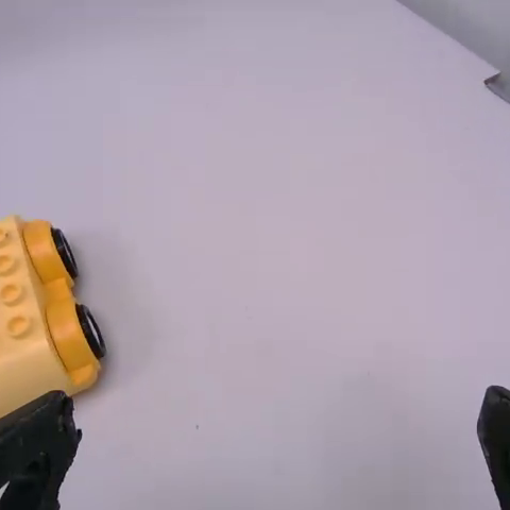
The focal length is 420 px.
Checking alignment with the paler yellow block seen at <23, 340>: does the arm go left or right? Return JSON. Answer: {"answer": "left"}
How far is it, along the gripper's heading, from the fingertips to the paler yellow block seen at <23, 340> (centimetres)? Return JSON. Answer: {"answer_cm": 6}
